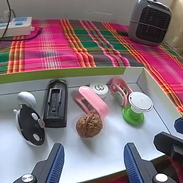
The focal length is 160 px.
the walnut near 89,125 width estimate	3 centimeters
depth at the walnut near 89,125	17 centimeters
